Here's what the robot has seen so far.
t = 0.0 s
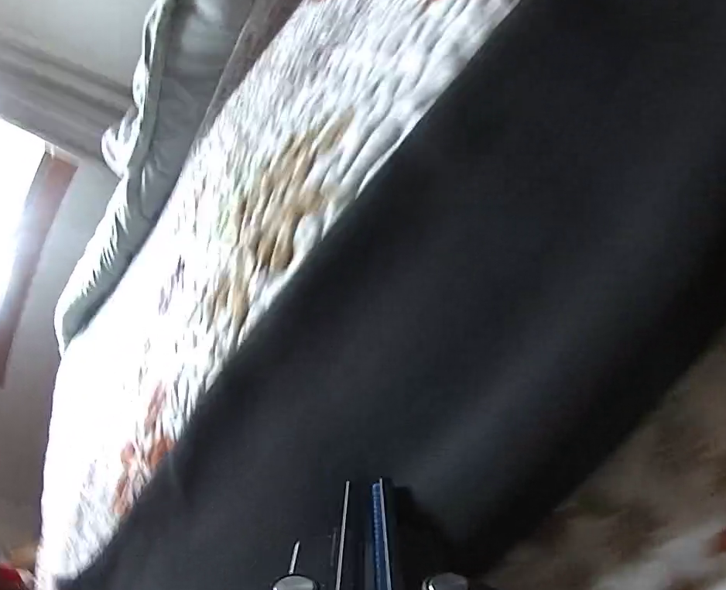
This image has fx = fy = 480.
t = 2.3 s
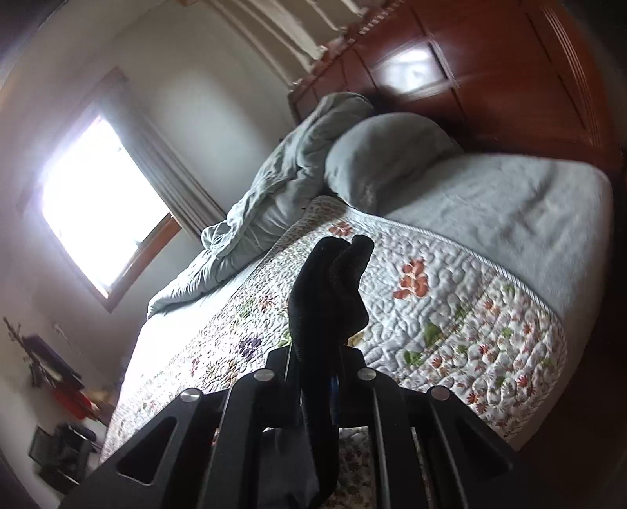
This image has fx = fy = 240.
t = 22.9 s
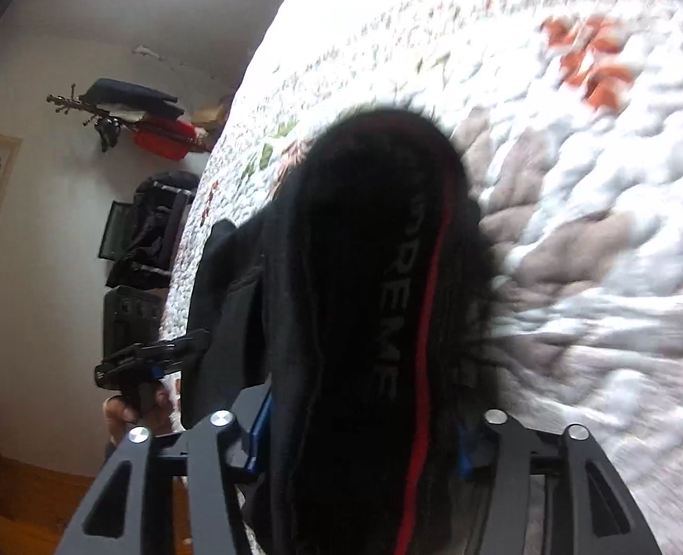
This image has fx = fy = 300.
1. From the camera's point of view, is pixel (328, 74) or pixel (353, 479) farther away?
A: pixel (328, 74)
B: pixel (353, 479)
A
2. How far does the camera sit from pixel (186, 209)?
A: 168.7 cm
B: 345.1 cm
A
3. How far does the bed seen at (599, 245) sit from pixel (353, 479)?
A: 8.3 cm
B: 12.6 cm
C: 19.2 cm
B
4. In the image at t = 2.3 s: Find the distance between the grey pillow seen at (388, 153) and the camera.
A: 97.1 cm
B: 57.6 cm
B
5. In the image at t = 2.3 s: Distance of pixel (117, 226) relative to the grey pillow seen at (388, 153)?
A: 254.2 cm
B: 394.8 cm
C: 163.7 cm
A
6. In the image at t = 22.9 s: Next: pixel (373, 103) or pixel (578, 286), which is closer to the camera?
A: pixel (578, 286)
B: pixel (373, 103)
A
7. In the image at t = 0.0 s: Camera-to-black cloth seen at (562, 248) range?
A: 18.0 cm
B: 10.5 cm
B
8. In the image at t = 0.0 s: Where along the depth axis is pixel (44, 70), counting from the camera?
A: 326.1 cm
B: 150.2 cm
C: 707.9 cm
B
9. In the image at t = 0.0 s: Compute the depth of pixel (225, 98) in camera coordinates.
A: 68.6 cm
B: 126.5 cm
A
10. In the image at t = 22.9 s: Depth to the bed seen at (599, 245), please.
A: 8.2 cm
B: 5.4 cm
A
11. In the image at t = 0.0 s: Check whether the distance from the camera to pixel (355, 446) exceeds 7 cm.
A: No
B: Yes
B
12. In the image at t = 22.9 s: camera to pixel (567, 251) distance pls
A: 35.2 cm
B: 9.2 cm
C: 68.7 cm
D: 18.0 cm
B
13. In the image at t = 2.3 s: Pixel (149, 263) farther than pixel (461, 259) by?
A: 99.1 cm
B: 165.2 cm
B
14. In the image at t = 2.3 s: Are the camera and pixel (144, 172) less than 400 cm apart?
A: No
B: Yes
B
